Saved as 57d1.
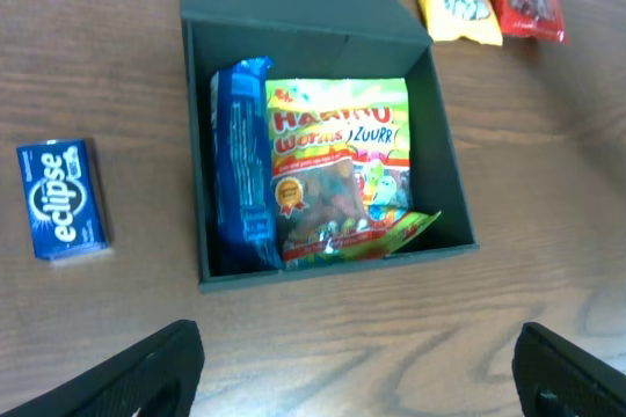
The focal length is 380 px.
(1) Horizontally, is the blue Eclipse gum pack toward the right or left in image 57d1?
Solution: Left
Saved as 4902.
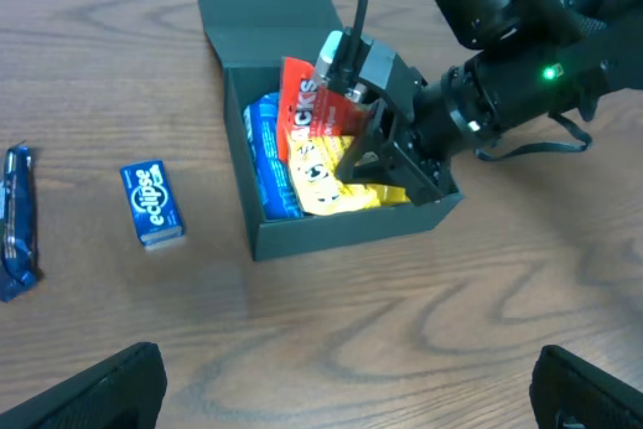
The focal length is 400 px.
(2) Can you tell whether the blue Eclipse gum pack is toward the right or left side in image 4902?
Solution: Left
